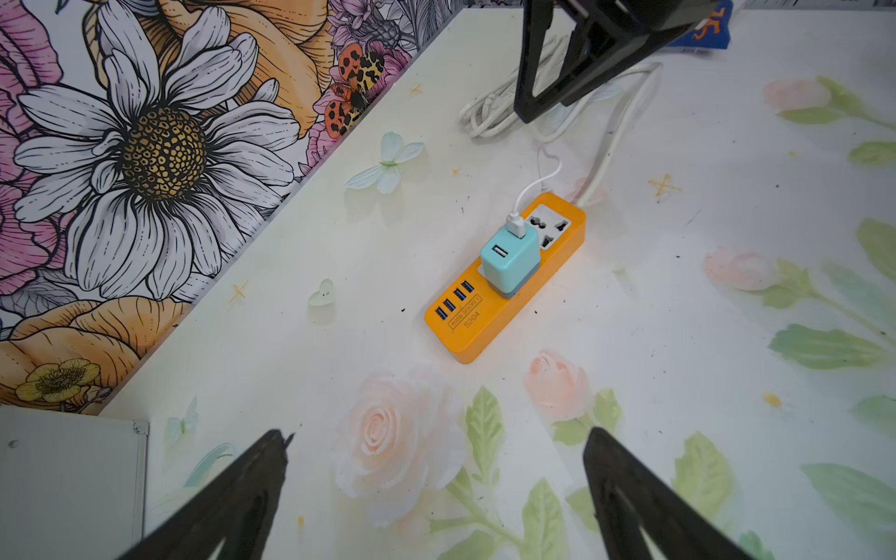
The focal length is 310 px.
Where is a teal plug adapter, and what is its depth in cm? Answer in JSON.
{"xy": [509, 262], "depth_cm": 22.0}
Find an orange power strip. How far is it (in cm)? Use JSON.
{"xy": [504, 310], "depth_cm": 25.9}
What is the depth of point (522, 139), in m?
0.378
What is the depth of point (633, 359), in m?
0.236
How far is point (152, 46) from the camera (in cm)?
33.3
